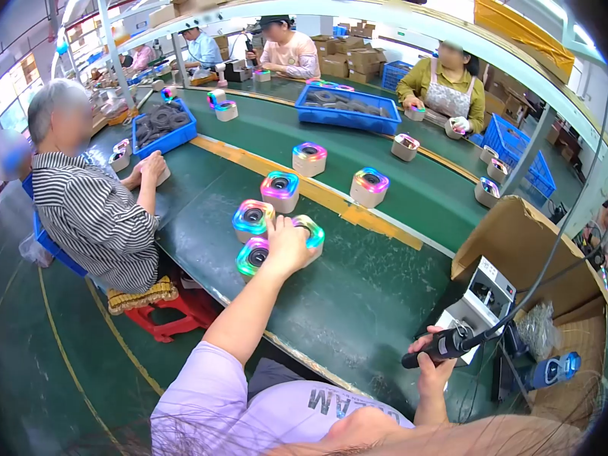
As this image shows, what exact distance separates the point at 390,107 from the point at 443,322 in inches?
36.39

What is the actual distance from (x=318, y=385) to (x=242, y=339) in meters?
0.146

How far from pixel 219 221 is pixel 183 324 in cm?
68.2

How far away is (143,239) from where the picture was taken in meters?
0.499

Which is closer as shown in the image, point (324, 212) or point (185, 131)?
point (324, 212)

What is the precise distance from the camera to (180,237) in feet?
1.883

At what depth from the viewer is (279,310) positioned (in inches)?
18.78

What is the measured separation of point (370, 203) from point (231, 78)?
1.271 metres

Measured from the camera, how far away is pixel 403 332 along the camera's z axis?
447 mm

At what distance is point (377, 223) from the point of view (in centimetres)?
60.5

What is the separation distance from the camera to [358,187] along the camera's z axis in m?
0.624

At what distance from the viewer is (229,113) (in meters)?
0.908

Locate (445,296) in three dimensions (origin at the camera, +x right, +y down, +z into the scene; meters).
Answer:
(0.353, 0.165, 0.487)

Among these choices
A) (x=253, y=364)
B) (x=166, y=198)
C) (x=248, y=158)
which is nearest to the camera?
(x=253, y=364)

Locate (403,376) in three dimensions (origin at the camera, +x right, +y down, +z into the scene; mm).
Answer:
(215, 307, 386)

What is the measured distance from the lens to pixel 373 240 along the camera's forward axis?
581 mm

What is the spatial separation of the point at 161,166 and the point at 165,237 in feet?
0.772

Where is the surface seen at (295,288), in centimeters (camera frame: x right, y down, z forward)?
(-1.9, 13.4, 51.0)

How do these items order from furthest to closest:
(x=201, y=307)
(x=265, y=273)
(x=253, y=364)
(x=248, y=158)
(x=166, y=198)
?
(x=201, y=307)
(x=248, y=158)
(x=166, y=198)
(x=253, y=364)
(x=265, y=273)

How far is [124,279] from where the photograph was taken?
56.5 centimetres

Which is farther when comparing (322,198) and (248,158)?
(248,158)

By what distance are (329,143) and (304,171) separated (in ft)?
0.768
